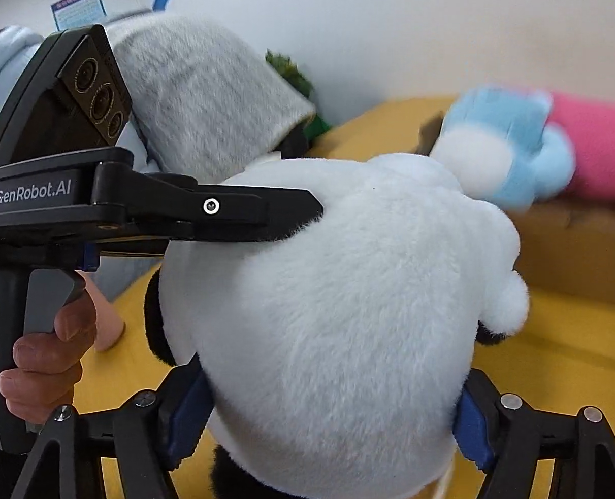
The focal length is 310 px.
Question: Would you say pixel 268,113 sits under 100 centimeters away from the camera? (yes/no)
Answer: Yes.

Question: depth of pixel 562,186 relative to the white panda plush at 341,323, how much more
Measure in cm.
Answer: 12.9 centimeters.

